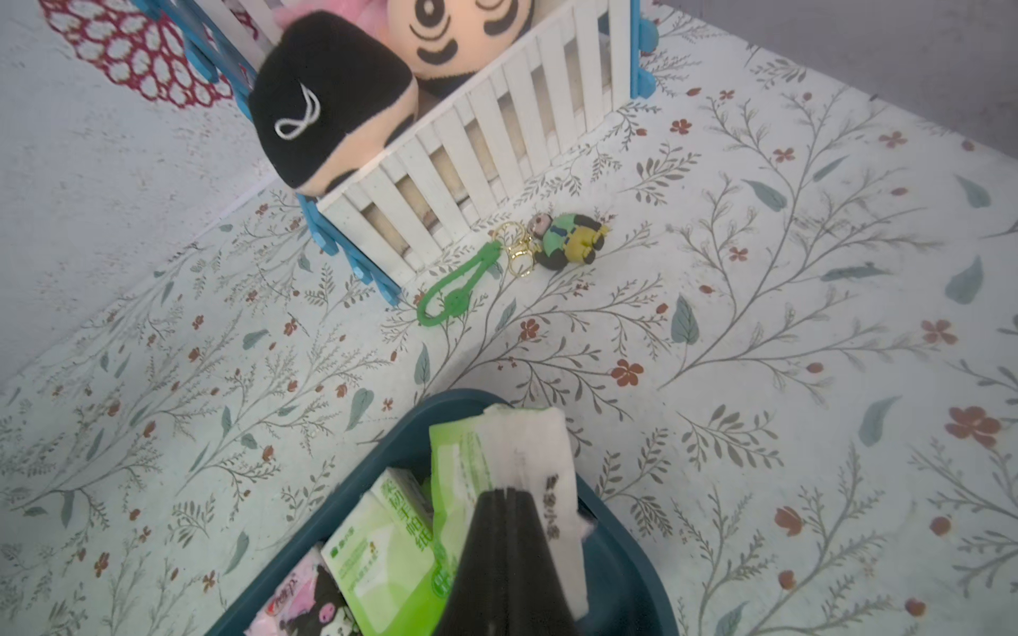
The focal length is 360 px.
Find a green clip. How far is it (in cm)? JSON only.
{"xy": [457, 301], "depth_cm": 29.8}
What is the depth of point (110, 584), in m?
0.299
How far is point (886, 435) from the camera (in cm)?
18.4
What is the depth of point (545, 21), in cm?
25.0
